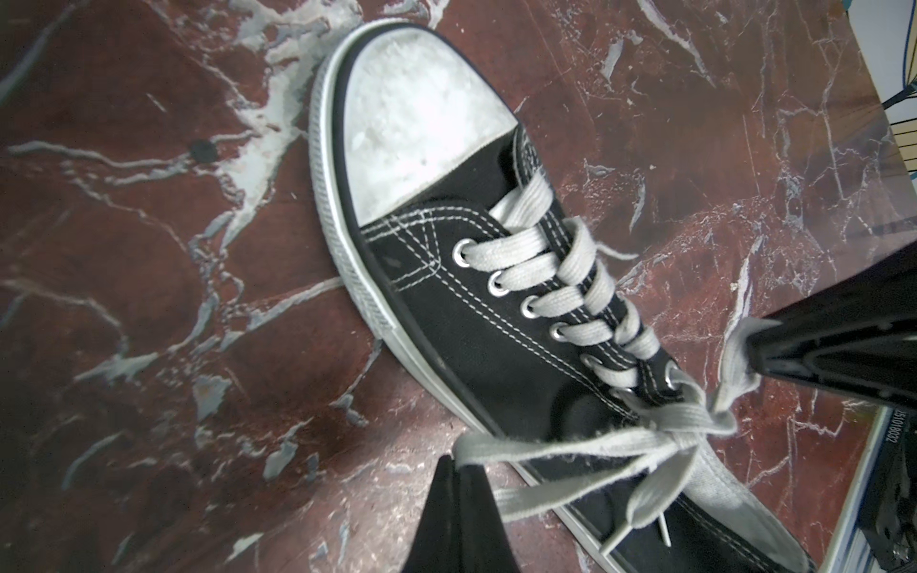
Side to side, the width of the scuffed white toe cap is about 5.3 centimeters.
From where the picture was taken, the scuffed white toe cap is about 10.2 centimeters away.
